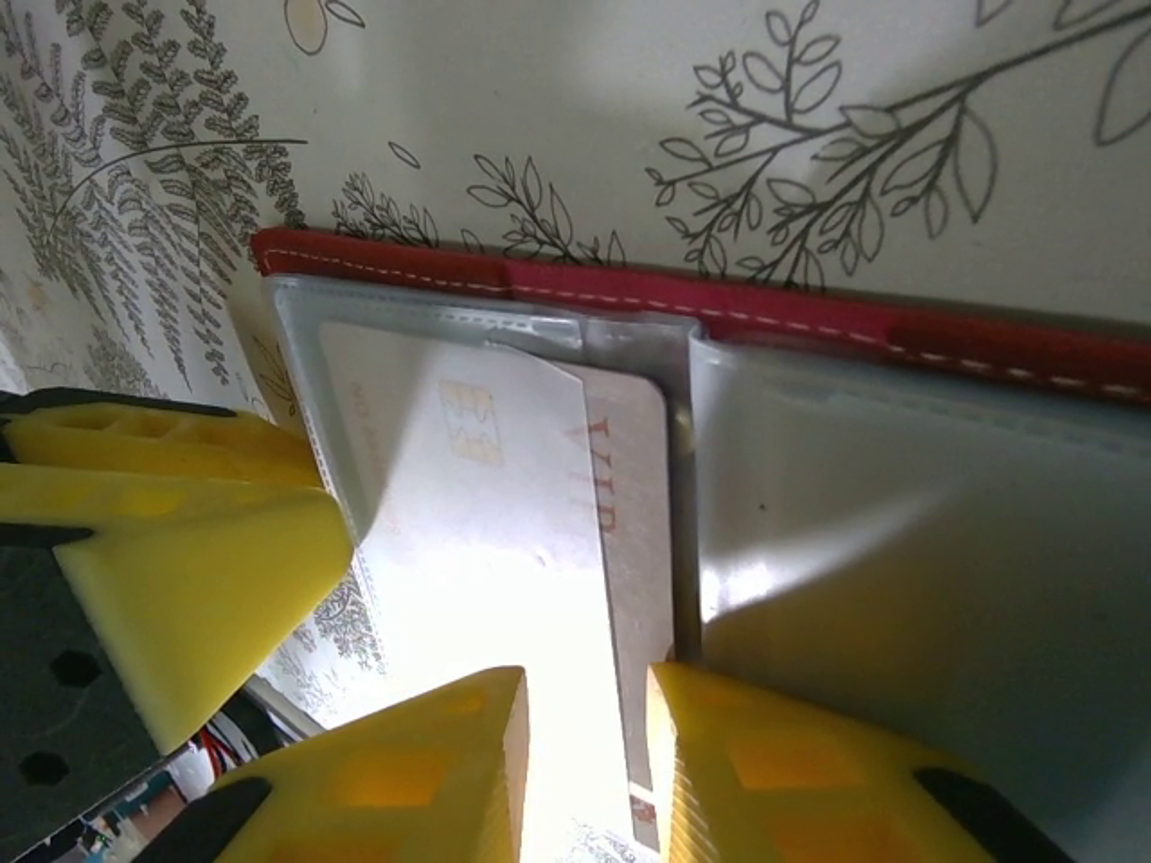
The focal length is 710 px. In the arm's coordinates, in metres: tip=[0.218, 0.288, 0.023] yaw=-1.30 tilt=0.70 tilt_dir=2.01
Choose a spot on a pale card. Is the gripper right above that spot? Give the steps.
Pale card: at (522, 522)
Going straight down, the gripper lands at: (627, 658)
Error right in the image ≈ -0.017 m
Error up in the image ≈ 0.017 m
Image right, in the arm's axes = (cos(yaw), sin(yaw)) = (cos(-1.30), sin(-1.30)) = (0.267, -0.964)
Image up, in the arm's axes = (-sin(yaw), cos(yaw)) = (0.964, 0.267)
Move = error right * image right + error up * image up = -0.017 * (0.267, -0.964) + 0.017 * (0.964, 0.267) = (0.012, 0.021) m
Goal = tip + move = (0.218, 0.288) + (0.012, 0.021) = (0.230, 0.309) m
Distance to move = sqrt(0.012^2 + 0.021^2) = 0.024 m
Lined up (within 0.02 m)? 0.024 >= 0.02, so no
